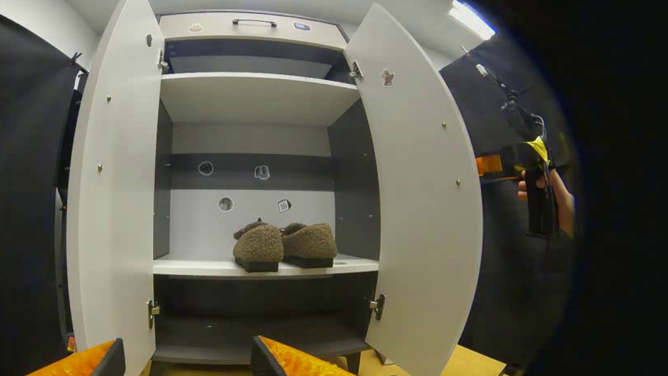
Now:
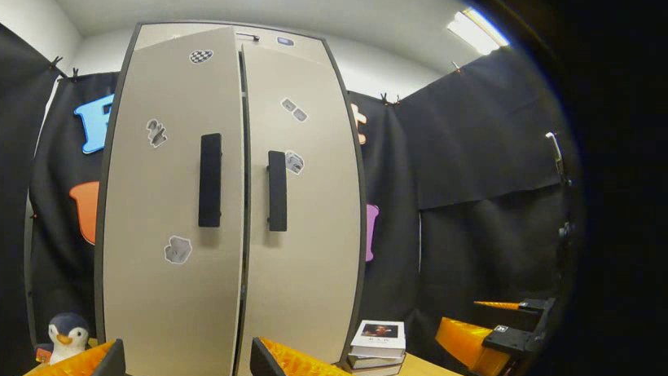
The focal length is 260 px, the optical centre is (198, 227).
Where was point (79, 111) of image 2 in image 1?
hidden
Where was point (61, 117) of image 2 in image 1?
hidden
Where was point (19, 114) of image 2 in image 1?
[42, 110]
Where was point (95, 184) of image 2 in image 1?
hidden
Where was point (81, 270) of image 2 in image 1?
hidden
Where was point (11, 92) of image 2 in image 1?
[33, 89]
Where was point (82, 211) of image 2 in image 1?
hidden
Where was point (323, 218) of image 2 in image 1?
moved
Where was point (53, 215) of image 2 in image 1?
hidden
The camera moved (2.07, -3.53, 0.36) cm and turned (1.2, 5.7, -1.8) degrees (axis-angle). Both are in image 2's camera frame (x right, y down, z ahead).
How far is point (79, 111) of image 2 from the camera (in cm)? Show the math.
In image 1: hidden, so can't triangulate
Depth ≈ 106.6 cm
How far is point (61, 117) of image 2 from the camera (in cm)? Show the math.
In image 1: hidden, so can't triangulate
Depth ≈ 104.3 cm
